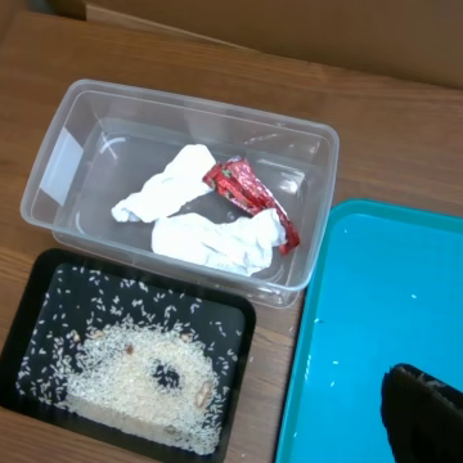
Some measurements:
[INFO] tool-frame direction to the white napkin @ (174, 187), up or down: down
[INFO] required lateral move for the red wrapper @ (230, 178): right
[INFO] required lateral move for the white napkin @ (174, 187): left
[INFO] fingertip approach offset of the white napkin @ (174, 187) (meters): 0.417
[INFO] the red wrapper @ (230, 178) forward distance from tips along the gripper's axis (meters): 0.416
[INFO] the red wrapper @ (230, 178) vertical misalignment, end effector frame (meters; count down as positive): 0.093
